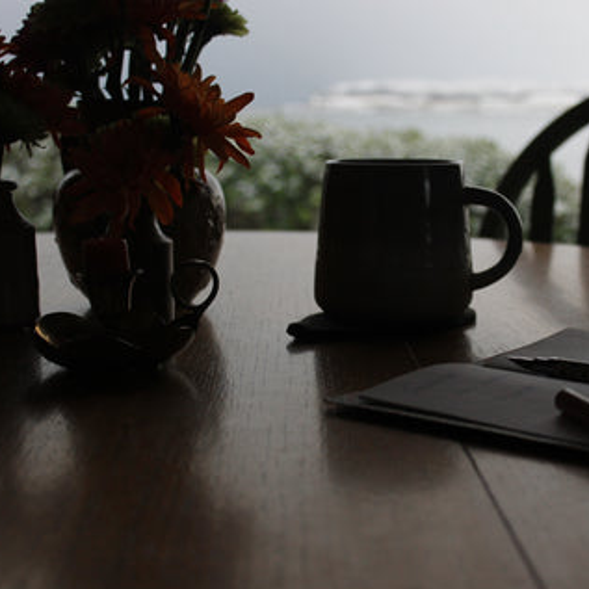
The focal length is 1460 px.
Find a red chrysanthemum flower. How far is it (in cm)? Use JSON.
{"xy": [203, 116], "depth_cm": 86.6}
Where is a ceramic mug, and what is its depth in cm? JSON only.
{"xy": [402, 242], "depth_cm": 91.7}
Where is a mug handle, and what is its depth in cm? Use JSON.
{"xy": [510, 225], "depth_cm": 96.0}
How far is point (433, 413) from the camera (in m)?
0.76
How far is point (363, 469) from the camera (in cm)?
70.3
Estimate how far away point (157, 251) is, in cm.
93.5
